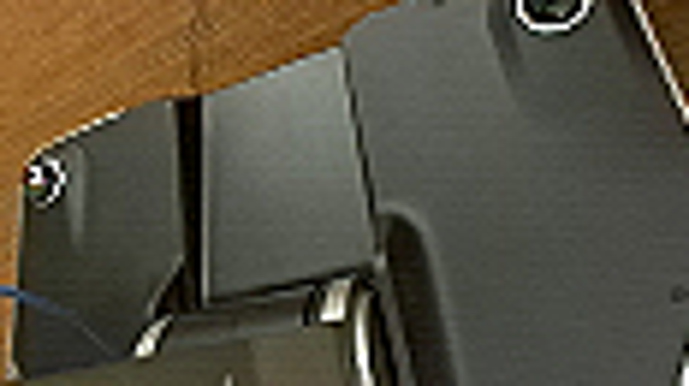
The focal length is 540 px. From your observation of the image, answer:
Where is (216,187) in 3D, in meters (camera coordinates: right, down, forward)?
(-0.127, -0.006, 0.529)

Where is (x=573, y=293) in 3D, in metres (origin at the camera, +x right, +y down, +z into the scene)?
(0.161, 0.071, 0.392)

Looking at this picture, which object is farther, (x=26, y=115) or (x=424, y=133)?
(x=26, y=115)

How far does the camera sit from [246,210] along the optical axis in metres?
0.511

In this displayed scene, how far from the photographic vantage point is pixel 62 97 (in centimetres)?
91.6

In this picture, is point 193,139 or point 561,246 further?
point 193,139

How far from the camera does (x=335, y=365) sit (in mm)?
324

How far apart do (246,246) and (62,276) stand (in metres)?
0.209

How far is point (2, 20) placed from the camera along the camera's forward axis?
3.172ft

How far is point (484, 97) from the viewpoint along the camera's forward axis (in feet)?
1.416

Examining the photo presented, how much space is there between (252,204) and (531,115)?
0.258 meters

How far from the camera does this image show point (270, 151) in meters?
0.516

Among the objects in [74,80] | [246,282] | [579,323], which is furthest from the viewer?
[74,80]

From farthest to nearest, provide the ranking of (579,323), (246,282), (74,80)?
(74,80)
(246,282)
(579,323)

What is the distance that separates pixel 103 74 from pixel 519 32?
2.376 feet

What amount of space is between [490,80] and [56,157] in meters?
0.459

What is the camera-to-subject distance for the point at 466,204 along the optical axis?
0.418 meters

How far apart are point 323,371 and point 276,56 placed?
1.920ft

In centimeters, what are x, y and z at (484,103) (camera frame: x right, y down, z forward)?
(11.0, -7.1, 43.0)

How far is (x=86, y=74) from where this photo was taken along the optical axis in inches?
35.61

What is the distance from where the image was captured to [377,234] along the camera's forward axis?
0.432m

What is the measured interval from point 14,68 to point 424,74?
0.854 metres

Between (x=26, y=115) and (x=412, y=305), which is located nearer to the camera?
(x=412, y=305)
